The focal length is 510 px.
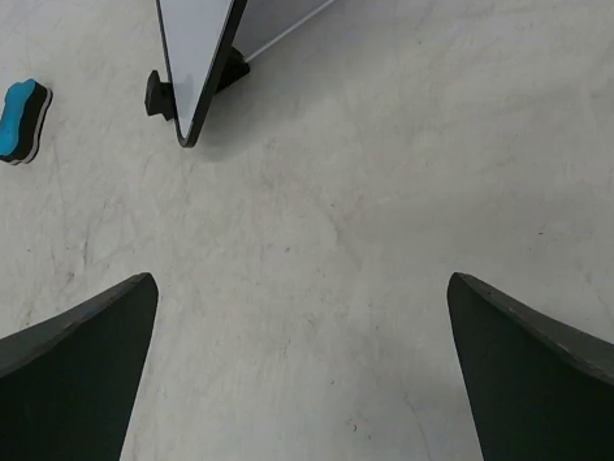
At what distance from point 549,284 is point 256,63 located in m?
0.228

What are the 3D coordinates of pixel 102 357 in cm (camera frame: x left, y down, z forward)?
(4.5, 2.8, 11.1)

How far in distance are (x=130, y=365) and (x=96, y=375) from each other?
2.1 cm

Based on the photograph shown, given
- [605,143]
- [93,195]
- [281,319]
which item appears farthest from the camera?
[93,195]

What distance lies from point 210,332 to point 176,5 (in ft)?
0.675

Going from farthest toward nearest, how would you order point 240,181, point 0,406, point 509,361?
point 240,181, point 509,361, point 0,406

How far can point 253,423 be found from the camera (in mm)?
260

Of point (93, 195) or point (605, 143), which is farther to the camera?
point (93, 195)

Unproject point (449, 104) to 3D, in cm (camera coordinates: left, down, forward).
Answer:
(-7.4, -6.5, 26.2)

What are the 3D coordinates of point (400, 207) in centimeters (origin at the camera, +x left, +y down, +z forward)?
(-4.7, -1.2, 25.8)

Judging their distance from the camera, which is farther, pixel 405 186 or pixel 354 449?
pixel 405 186

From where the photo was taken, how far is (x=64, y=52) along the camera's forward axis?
0.464m

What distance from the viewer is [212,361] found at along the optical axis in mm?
283

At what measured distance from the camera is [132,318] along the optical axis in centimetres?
13.0

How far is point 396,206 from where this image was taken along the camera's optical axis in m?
0.259

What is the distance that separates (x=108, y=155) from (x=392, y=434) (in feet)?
0.948

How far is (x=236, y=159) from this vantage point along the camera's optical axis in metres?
0.321

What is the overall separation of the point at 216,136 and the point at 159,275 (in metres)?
0.098

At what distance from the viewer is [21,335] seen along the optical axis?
0.097 m

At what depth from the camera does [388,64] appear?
28.8cm

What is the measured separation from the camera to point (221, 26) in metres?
0.238

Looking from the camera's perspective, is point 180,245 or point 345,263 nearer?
point 345,263

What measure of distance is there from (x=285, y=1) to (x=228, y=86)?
69 mm
